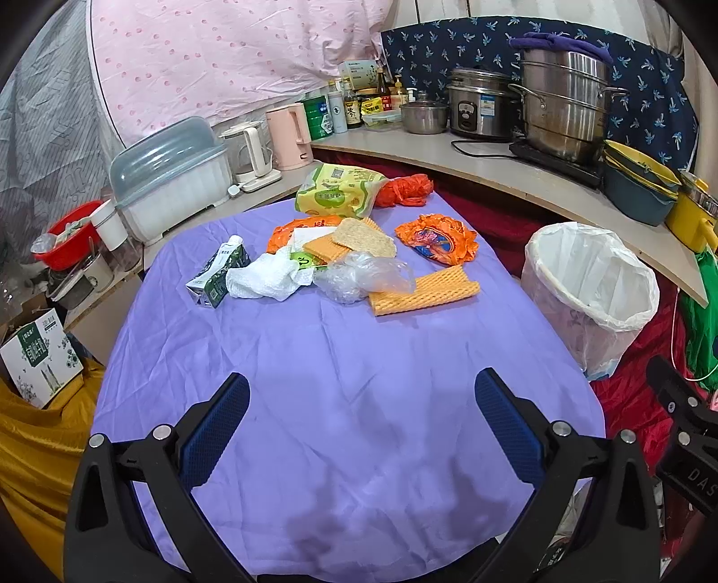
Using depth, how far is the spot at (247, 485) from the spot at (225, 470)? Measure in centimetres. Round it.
3
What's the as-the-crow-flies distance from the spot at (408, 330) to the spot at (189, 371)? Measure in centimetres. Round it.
29
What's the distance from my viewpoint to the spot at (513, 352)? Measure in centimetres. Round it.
28
